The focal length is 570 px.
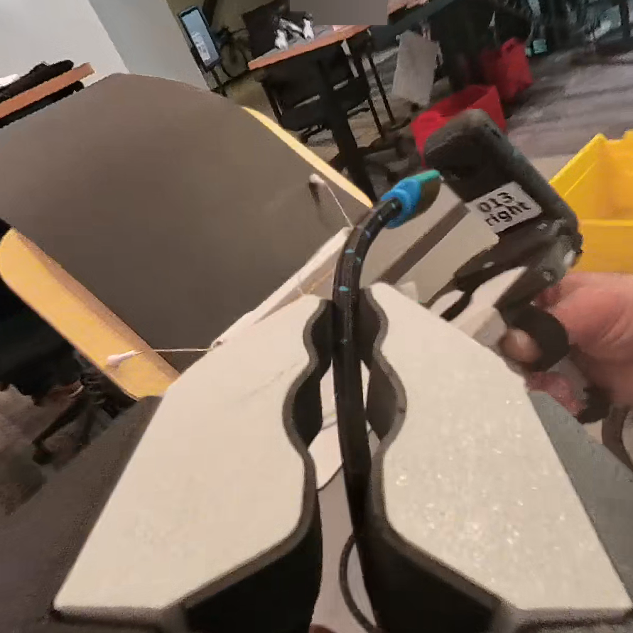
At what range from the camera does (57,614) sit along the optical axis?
63mm

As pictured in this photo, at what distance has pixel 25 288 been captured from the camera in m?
0.52

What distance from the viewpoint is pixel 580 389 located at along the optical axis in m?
0.34

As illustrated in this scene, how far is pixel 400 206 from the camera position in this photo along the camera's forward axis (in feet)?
0.54

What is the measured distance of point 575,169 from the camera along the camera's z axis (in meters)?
0.69

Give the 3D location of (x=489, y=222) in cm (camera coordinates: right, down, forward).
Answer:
(11.5, -6.1, 37.3)

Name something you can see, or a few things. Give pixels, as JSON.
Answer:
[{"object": "braided hdmi cable", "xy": [345, 370]}]

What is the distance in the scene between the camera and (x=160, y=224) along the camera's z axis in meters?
0.58

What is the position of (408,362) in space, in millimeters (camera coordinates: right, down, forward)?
(17, 8, 100)

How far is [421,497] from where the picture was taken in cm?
7.4

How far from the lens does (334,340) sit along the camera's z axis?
128mm
